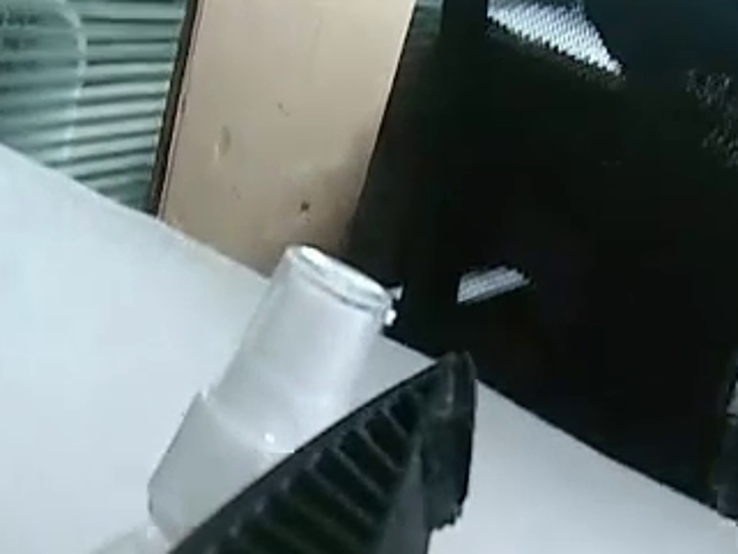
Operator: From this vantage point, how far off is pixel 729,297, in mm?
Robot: 501
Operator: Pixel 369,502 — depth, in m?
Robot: 0.111
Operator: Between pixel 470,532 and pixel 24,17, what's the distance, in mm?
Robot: 688
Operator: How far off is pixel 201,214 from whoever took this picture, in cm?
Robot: 115.7
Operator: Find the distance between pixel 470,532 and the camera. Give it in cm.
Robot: 37.5
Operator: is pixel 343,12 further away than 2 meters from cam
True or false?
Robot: False
